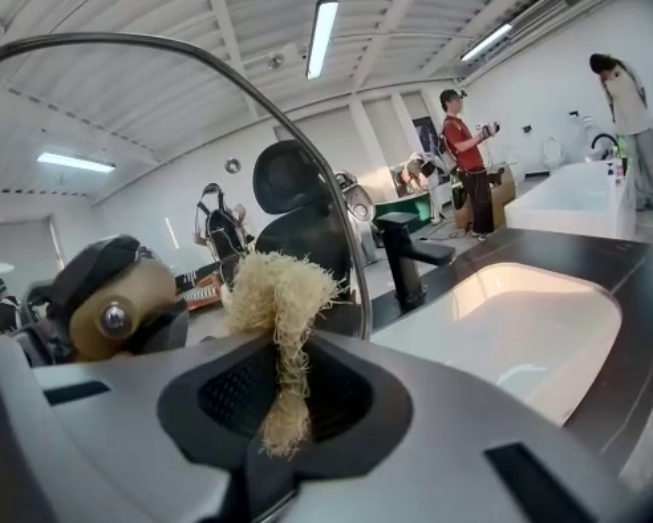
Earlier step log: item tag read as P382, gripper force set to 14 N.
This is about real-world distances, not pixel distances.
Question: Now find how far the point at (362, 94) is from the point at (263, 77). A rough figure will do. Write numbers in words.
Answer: seven feet

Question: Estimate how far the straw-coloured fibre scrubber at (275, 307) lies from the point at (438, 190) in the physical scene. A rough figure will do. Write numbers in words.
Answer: twelve feet

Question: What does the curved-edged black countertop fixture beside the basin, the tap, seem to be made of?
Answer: It seems to be made of metal with a matte black finish.

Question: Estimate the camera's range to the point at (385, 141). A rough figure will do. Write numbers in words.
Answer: eleven feet

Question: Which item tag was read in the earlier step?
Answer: The item tag read earlier was P382.

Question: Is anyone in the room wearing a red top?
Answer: Yes, a person standing in the background is wearing a red top.

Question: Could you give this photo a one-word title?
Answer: Washroom

